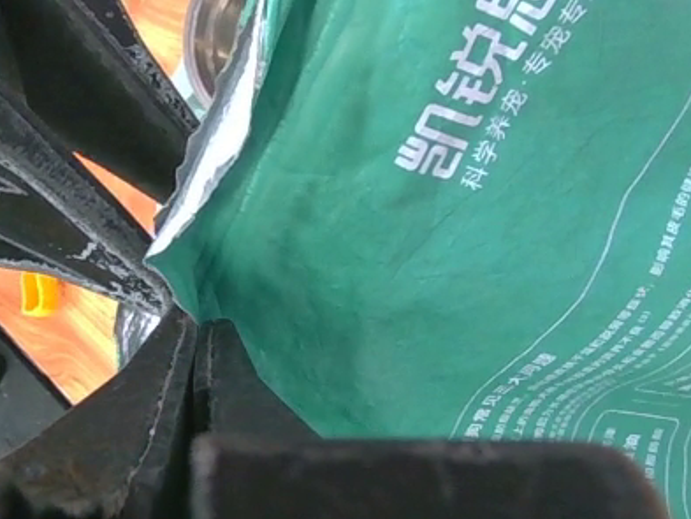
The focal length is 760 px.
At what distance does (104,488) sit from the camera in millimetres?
67

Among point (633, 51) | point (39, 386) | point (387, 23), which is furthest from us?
point (39, 386)

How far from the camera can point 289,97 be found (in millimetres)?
121

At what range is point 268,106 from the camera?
121 millimetres

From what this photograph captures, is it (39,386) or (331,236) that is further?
(39,386)

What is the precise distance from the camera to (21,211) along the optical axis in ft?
0.453

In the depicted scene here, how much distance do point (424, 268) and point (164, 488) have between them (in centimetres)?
11.3

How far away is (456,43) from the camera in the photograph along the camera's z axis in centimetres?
12.2

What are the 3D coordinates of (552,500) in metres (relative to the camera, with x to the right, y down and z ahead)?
(0.009, 0.010, 0.034)

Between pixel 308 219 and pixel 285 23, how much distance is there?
36mm

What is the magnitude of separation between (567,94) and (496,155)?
16 millimetres

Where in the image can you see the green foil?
[582,204]

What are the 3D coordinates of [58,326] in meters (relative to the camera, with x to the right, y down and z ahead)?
(-0.229, 0.054, 0.579)

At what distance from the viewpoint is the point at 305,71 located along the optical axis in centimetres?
11.9

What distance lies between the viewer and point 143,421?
0.090 meters

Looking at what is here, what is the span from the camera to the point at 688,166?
0.532ft

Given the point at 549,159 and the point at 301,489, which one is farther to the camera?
the point at 549,159
